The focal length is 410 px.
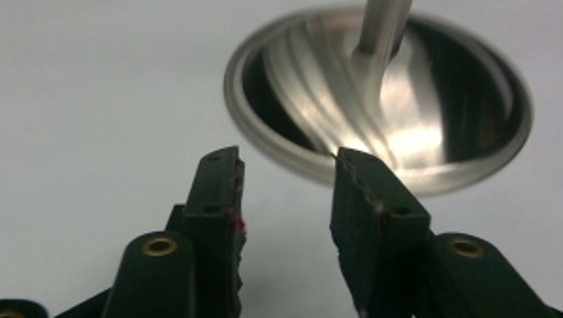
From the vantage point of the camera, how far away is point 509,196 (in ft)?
0.542

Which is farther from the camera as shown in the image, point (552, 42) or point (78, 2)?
point (78, 2)

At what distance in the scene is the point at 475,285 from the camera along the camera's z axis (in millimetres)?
57

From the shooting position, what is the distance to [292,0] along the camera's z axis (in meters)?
0.268

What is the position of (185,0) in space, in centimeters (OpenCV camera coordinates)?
(-6.4, -10.5, 26.8)

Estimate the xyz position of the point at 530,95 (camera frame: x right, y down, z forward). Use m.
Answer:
(0.117, -0.030, 0.203)

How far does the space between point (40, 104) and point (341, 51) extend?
6.12 inches

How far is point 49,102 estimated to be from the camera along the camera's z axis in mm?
197

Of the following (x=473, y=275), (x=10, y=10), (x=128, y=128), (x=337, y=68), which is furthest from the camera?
(x=10, y=10)

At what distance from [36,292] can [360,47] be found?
6.51 inches

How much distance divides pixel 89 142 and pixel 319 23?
5.51 inches

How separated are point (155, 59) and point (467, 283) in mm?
205

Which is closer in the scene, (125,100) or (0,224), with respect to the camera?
(0,224)

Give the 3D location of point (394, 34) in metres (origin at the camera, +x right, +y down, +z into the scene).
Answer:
(0.048, -0.054, 0.182)

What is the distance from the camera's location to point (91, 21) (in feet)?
0.821

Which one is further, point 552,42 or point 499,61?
point 552,42

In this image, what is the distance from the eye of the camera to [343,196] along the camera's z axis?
0.290 ft

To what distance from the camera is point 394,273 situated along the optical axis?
0.071 metres

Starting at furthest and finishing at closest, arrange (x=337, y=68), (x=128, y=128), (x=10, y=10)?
(x=10, y=10) → (x=337, y=68) → (x=128, y=128)

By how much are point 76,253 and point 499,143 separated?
175mm

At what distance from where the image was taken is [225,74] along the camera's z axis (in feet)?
0.690

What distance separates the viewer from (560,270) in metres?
0.144

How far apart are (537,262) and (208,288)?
0.420 feet
